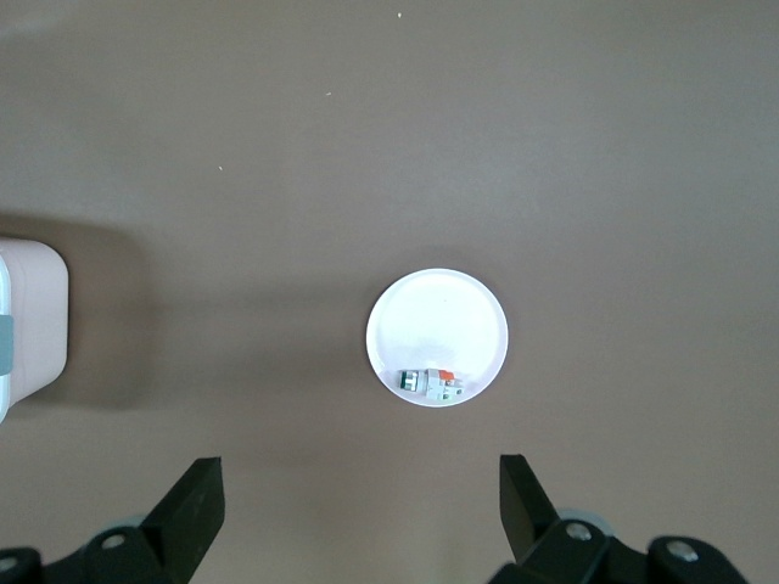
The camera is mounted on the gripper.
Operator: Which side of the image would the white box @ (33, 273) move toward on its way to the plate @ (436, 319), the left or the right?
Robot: Right
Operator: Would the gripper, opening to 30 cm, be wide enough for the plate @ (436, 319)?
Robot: Yep
